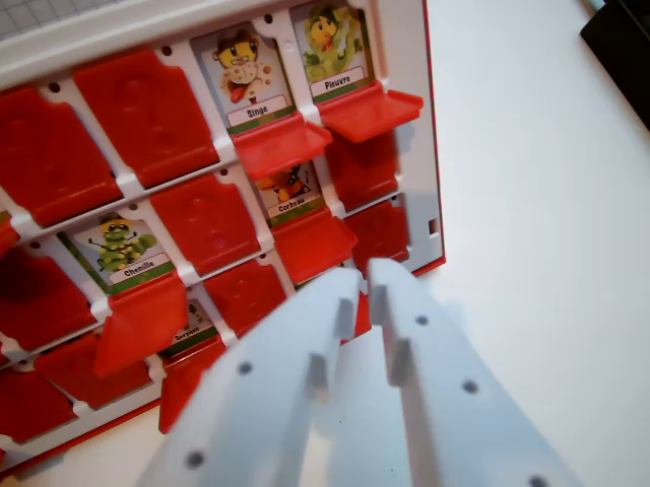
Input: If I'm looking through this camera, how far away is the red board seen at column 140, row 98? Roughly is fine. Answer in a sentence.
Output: The depth is 100 mm.
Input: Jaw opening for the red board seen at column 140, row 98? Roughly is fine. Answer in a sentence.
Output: I'd estimate 27 mm.
